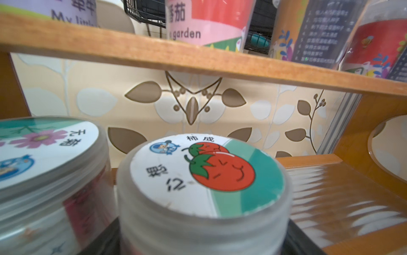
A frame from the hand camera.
The distance between the lens and the seed container at (207, 174) is 0.069 m.
In this image, the depth of the spot at pixel (89, 177) is roughly 0.078 m.
The distance from the camera to the spot at pixel (331, 221) is 0.163 m.
The spot at pixel (195, 164) and the spot at pixel (160, 124) differ in depth, and the closer of them is the spot at pixel (195, 164).
The real-world distance between the spot at pixel (331, 221) and the seed container at (207, 174) is approximately 0.191 m.
The distance from the camera to the spot at pixel (275, 126) is 0.511 m.
Relative to the camera, the spot at pixel (148, 108) sits at a depth of 0.368 m.
